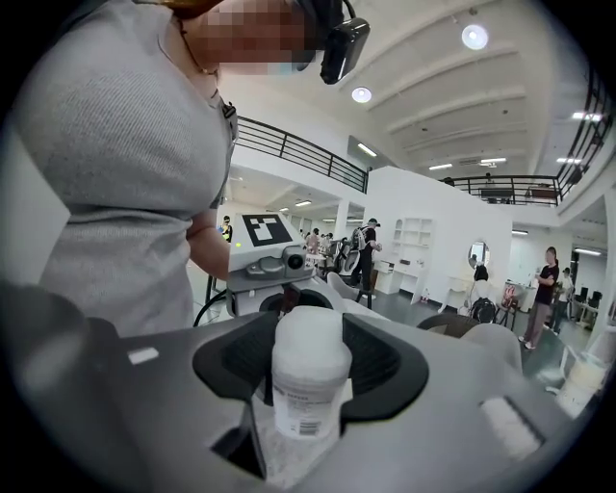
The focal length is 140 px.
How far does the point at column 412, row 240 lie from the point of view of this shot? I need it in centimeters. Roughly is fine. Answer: 304 centimeters or so.
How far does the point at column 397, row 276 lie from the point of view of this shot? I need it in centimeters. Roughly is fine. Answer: 307 centimeters or so.
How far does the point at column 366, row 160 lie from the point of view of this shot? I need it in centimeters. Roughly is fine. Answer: 639 centimeters or so.
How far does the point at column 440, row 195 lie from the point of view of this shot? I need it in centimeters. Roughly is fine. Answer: 255 centimeters or so.
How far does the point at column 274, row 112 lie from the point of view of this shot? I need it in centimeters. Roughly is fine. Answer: 321 centimeters or so.
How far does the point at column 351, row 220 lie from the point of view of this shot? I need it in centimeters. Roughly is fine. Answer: 673 centimeters or so.
